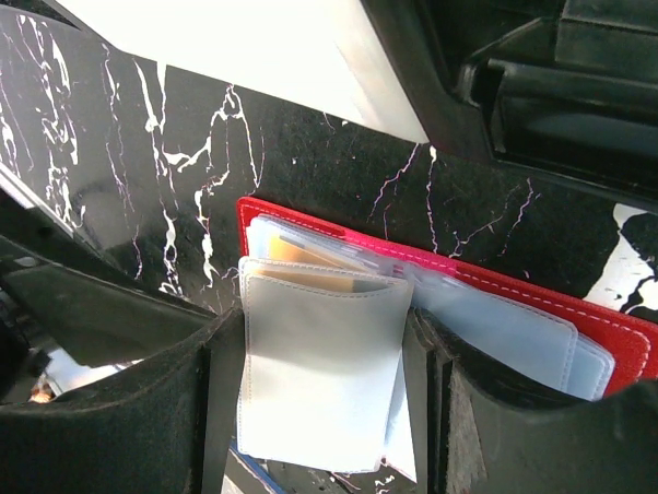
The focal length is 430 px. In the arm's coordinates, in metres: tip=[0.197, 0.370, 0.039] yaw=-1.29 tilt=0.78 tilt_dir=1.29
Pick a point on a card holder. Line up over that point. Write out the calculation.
Card holder: at (321, 347)
Going straight down, the gripper lands at: (327, 314)
Error right in the image ≈ 0.007 m
Error up in the image ≈ -0.004 m
Image right, in the arm's axes = (cos(yaw), sin(yaw)) = (cos(-1.29), sin(-1.29)) = (0.277, -0.961)
Image up, in the arm's axes = (-sin(yaw), cos(yaw)) = (0.961, 0.277)
Move = error right × image right + error up × image up = 0.007 × (0.277, -0.961) + (-0.004) × (0.961, 0.277) = (-0.002, -0.008) m
New position = tip + move = (0.197, 0.370) + (-0.002, -0.008) = (0.195, 0.362) m
Length of the move = √((-0.002)² + (-0.008)²) = 0.008 m
Lined up to begin with (within 0.02 m)? 0.008 < 0.02, so yes
